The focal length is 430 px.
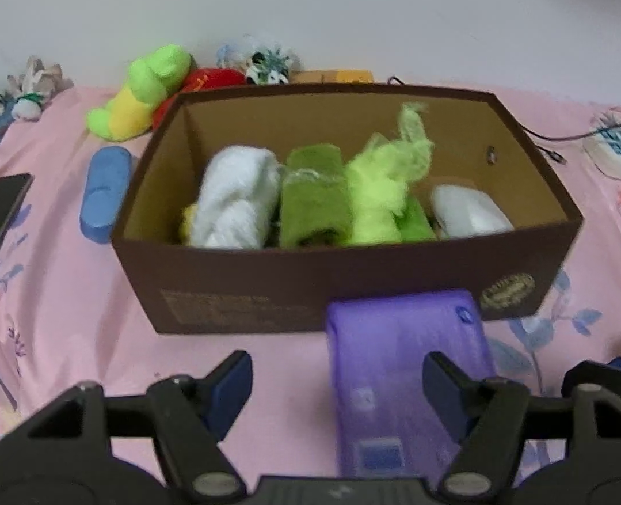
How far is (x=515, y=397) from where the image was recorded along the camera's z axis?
8.8 cm

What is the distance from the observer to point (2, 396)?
393 mm

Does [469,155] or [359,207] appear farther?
[469,155]

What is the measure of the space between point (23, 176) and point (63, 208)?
0.411ft

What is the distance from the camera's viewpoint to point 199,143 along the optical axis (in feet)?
1.43

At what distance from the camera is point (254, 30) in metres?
0.61

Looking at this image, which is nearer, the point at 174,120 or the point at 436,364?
the point at 436,364

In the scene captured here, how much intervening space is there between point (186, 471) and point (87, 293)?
14.86 inches

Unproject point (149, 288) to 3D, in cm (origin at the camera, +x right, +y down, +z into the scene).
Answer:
(-11.2, 2.5, 28.5)

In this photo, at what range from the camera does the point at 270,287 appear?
0.895ft

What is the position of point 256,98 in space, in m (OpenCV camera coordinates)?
(-0.054, -0.151, 0.402)

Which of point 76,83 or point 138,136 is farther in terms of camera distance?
point 76,83

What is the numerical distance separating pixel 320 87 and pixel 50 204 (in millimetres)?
345

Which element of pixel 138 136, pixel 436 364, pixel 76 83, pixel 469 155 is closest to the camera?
pixel 436 364

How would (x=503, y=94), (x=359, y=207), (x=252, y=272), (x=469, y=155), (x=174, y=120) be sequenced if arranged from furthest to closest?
(x=503, y=94)
(x=469, y=155)
(x=174, y=120)
(x=359, y=207)
(x=252, y=272)

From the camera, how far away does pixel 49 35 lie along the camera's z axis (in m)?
0.60

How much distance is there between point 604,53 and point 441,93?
1.449 ft

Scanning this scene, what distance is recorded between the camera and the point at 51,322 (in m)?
0.36

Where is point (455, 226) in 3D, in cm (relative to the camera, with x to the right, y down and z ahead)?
(12.8, -2.4, 36.6)

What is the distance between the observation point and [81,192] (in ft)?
1.57

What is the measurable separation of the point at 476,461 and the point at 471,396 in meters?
0.04

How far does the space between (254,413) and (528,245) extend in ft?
0.73

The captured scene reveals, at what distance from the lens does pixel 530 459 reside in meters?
0.24
